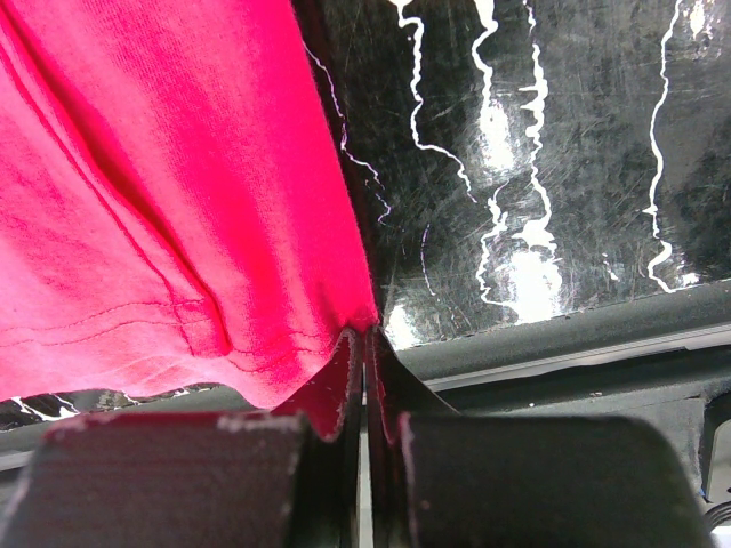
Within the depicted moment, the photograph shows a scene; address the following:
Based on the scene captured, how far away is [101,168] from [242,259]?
41 millimetres

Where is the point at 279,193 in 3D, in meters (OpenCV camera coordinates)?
(-0.023, -0.021, 0.111)

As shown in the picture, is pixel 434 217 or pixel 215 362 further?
pixel 215 362

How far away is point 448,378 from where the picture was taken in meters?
0.18

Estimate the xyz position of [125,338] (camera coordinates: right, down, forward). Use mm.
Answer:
(-80, 19, 144)

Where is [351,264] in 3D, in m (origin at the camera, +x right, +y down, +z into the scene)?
(-0.005, -0.004, 0.126)

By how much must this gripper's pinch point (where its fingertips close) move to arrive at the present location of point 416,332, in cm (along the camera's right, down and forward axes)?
(1.7, -0.1, 0.0)

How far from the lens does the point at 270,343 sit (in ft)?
0.46

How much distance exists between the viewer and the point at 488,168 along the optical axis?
111 millimetres

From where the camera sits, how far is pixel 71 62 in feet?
0.32

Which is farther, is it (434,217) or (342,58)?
(434,217)

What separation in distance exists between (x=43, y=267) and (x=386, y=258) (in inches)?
4.00

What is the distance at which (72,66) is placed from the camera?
3.81 inches

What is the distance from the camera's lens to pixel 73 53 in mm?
95

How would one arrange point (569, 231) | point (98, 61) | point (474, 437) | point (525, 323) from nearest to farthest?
1. point (474, 437)
2. point (98, 61)
3. point (569, 231)
4. point (525, 323)

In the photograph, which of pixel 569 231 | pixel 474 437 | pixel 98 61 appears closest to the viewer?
pixel 474 437

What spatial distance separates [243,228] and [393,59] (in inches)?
2.19

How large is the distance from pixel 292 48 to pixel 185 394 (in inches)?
5.90

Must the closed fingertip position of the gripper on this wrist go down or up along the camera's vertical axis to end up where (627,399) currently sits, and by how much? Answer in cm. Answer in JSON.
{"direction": "down", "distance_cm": 2.5}

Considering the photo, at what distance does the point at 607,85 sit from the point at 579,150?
1.5cm

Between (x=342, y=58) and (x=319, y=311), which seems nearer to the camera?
(x=342, y=58)

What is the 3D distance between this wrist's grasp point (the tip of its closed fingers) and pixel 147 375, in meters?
0.08

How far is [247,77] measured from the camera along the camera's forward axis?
95 millimetres

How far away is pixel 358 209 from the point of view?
4.75 inches

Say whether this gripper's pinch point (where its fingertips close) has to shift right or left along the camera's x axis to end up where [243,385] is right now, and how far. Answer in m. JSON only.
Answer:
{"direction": "left", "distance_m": 0.041}

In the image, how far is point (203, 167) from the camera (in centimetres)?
10.8

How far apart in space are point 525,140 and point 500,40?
0.93 inches
